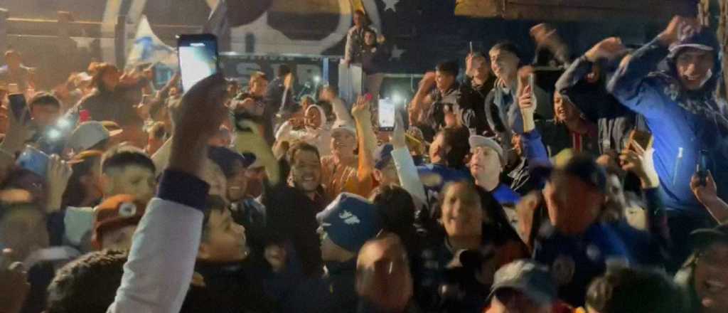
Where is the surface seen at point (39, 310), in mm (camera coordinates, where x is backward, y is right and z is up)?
(-2410, -960, -455)

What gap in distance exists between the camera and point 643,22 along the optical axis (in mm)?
5012

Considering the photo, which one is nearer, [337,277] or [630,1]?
[337,277]

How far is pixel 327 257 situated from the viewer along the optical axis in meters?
2.90

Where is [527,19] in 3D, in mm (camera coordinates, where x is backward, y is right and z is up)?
(-5520, 1110, 927)

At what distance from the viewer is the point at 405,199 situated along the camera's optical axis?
2955 mm

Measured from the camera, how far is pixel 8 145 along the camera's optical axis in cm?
342

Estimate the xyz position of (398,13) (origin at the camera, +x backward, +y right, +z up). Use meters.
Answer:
(-6.95, 0.29, 1.22)

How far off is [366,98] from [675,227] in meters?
1.75

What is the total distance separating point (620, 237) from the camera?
2775 mm

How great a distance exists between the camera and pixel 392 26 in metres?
6.95

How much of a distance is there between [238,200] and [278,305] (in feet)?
1.44

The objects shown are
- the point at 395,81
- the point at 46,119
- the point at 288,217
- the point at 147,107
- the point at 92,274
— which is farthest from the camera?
the point at 395,81

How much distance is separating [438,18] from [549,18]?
1.55 meters

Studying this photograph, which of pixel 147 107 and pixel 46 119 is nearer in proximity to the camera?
pixel 46 119

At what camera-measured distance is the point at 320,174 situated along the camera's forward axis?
11.2ft

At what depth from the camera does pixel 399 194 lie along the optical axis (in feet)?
9.71

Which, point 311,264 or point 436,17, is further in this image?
point 436,17

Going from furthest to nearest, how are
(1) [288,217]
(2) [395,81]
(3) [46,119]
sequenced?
(2) [395,81], (3) [46,119], (1) [288,217]

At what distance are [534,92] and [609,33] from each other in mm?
1509

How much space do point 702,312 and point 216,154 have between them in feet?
5.52

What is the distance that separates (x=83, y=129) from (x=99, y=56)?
234 centimetres

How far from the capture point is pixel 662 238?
3.15 metres
